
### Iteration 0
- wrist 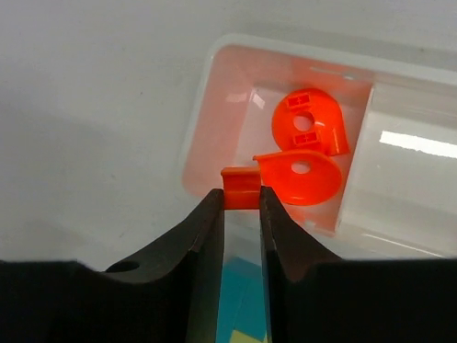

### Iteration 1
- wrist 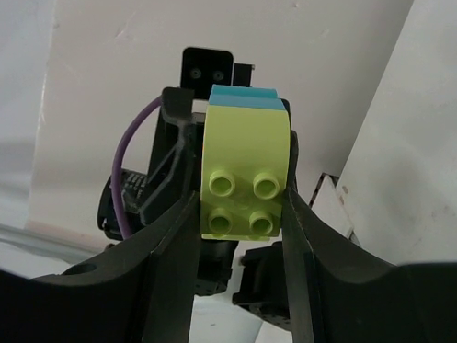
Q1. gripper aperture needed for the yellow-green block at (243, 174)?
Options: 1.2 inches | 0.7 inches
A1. 1.2 inches

